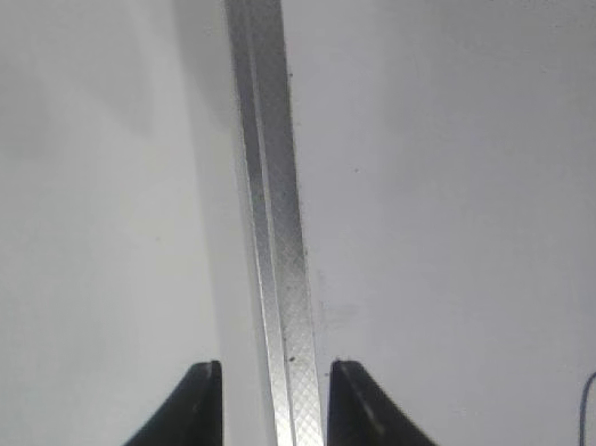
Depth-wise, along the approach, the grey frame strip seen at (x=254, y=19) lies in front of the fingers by ten centimetres.
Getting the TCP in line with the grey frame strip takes one centimetre left and eight centimetres up.
